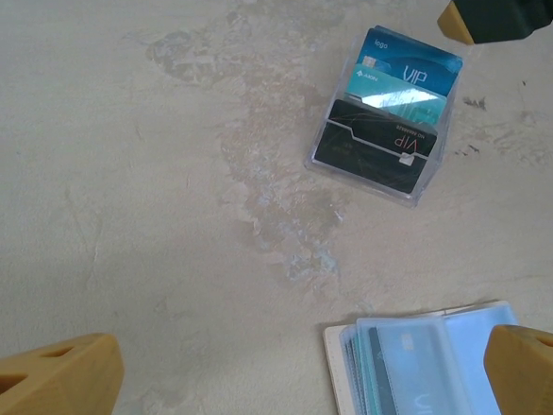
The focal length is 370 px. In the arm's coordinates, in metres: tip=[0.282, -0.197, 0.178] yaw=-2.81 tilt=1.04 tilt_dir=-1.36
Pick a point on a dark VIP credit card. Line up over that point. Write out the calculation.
Dark VIP credit card: at (377, 146)
Where the gripper would land: (242, 402)
Gap right in the picture ≈ 0.090 m
Gap up in the picture ≈ 0.188 m
Picture right, in the arm's axes = (cos(yaw), sin(yaw)) = (cos(-2.81), sin(-2.81)) = (-0.946, -0.326)
Picture up, in the arm's axes = (-sin(yaw), cos(yaw)) = (0.326, -0.946)
Move = gap right · picture right + gap up · picture up = 0.090 · (-0.946, -0.326) + 0.188 · (0.326, -0.946) = (-0.024, -0.207) m
Target = tip + move = (0.282, -0.197) + (-0.024, -0.207) = (0.258, -0.404) m
Distance to move = √((-0.024)² + (-0.207)²) = 0.208 m
Already lined up (within 0.02 m)? 0.208 ≥ 0.02, so no
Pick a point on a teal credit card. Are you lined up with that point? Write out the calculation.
Teal credit card: at (385, 92)
Where the gripper would land: (242, 402)
Gap right in the picture ≈ 0.097 m
Gap up in the picture ≈ 0.237 m
Picture right, in the arm's axes = (cos(yaw), sin(yaw)) = (cos(-2.81), sin(-2.81)) = (-0.946, -0.326)
Picture up, in the arm's axes = (-sin(yaw), cos(yaw)) = (0.326, -0.946)
Move = gap right · picture right + gap up · picture up = 0.097 · (-0.946, -0.326) + 0.237 · (0.326, -0.946) = (-0.014, -0.256) m
Target = tip + move = (0.282, -0.197) + (-0.014, -0.256) = (0.268, -0.453) m
Distance to move = √((-0.014)² + (-0.256)²) = 0.256 m
Lined up (within 0.02 m)? 0.256 ≥ 0.02, so no
